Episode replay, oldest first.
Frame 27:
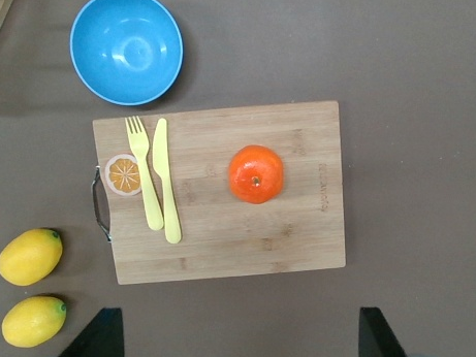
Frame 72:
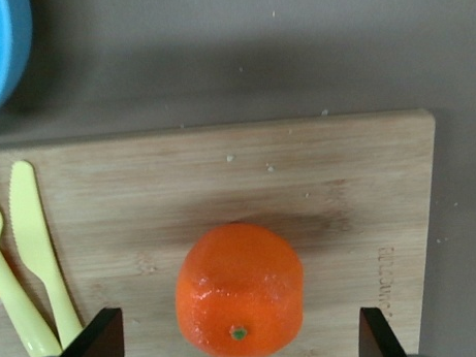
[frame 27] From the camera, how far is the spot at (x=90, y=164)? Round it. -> 0.57 metres
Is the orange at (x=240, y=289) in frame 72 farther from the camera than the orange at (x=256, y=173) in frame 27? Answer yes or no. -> no
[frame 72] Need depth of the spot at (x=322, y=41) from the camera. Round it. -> 0.21 metres
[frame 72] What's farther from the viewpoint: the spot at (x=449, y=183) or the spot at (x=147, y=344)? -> the spot at (x=147, y=344)
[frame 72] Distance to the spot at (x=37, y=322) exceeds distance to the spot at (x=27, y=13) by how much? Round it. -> 0.09 metres
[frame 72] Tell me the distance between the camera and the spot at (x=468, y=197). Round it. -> 0.24 metres
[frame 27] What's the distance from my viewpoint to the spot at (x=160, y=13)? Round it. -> 0.48 metres
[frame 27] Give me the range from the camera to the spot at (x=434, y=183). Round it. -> 0.55 metres
